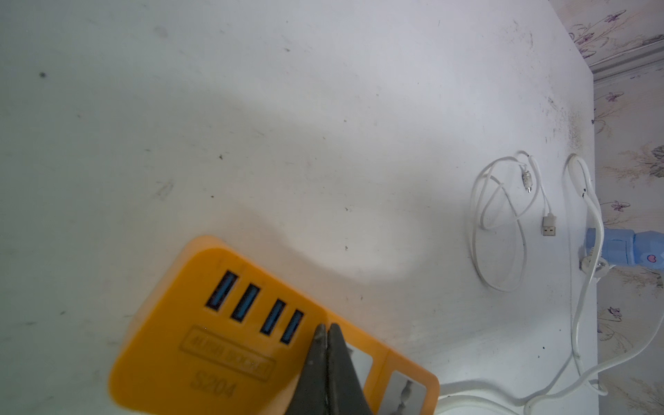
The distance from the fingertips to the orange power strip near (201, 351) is 2 in.
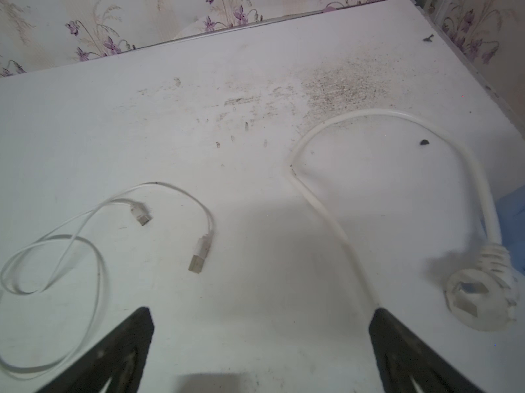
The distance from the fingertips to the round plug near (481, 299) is 6 in.
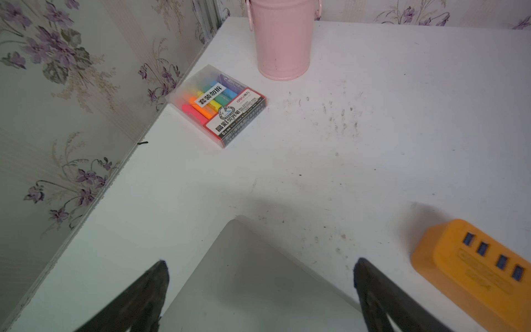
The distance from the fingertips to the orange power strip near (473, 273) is 7 in.
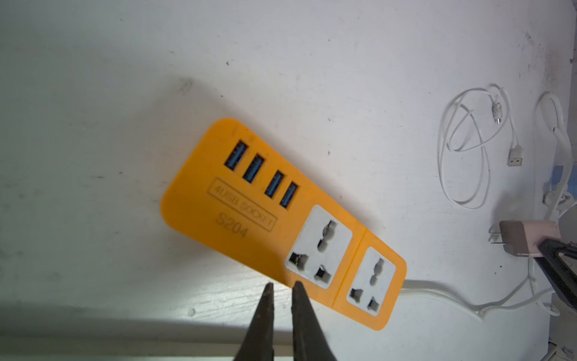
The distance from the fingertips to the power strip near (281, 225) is 1 in.
